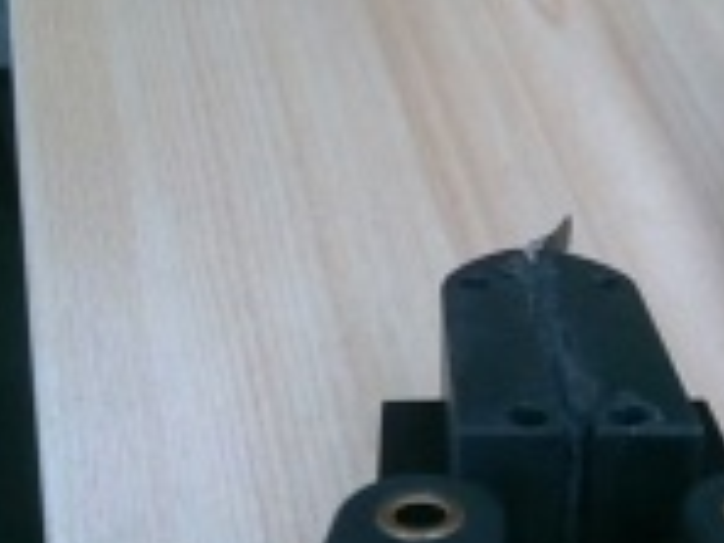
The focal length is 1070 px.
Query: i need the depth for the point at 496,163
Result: approx. 22.3 centimeters
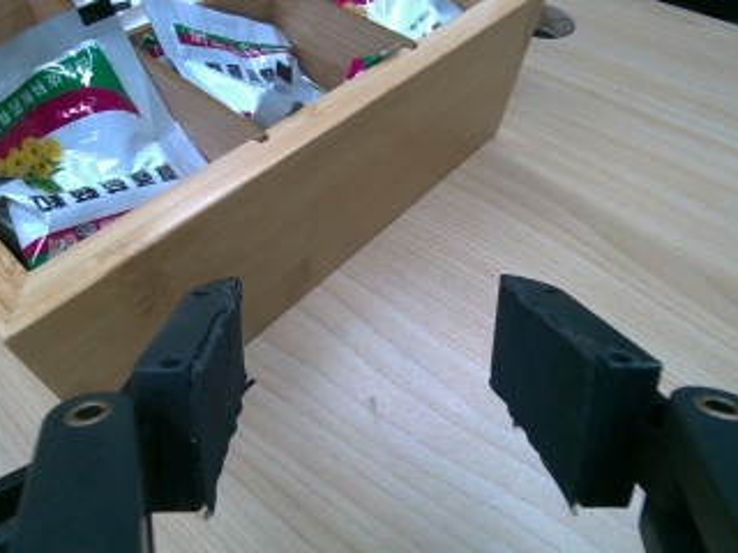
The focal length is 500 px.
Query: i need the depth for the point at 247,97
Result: approx. 15.7 centimeters
